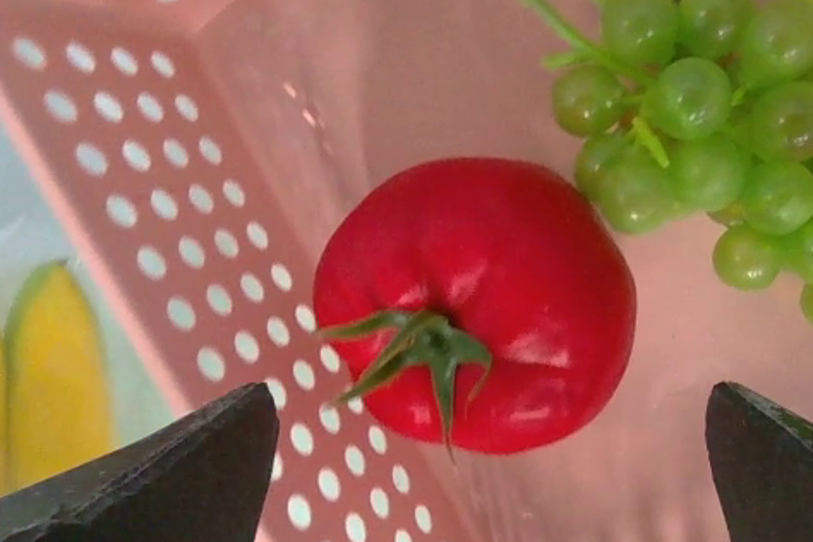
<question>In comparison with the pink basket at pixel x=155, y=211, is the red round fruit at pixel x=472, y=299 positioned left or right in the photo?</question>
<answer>Right.</answer>
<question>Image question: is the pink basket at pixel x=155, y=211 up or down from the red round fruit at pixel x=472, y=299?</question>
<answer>Up.</answer>
